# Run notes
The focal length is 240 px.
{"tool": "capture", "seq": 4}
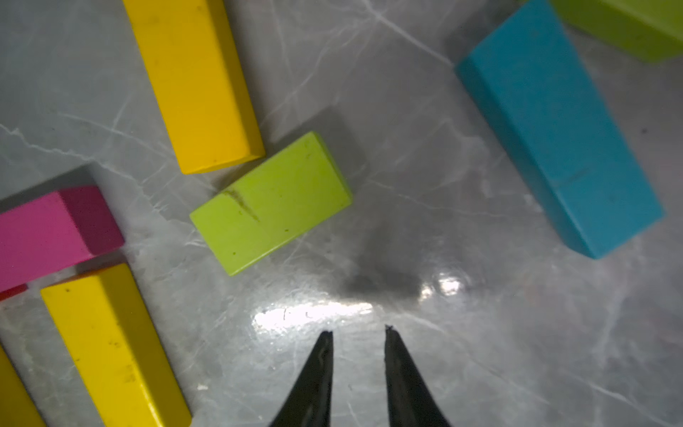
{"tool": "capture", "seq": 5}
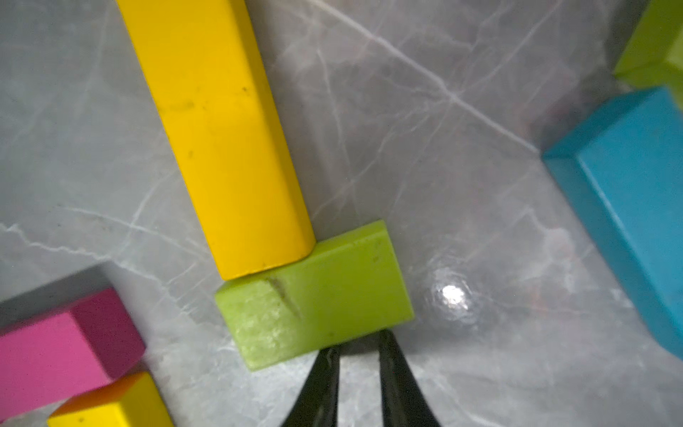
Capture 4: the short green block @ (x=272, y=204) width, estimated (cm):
3.0
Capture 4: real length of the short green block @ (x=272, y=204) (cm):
6.1
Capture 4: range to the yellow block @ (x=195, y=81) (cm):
8.7
